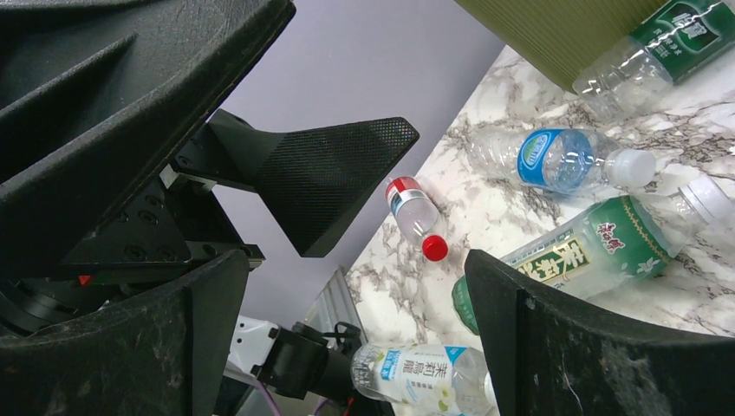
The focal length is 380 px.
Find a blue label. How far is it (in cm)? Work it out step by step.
Position in the image: (536, 145)
Opposite edges: (528, 183), (544, 129)
Apparent span = sqrt((544 - 528)**2 + (183 - 129)**2) = 56 px
Physical span ~ 5.7 cm
Distance = focal length * physical span / apparent span = 380 * 5.7 / 56 = 38.7 cm
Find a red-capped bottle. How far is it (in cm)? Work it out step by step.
Position in the image: (419, 220)
Opposite edges: (400, 231), (436, 207)
Apparent span = sqrt((436 - 400)**2 + (231 - 207)**2) = 43 px
Physical span ~ 6.4 cm
Distance = focal length * physical span / apparent span = 380 * 6.4 / 43 = 56.6 cm
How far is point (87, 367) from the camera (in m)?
0.065
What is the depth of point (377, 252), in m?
0.697
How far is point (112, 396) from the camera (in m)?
0.072
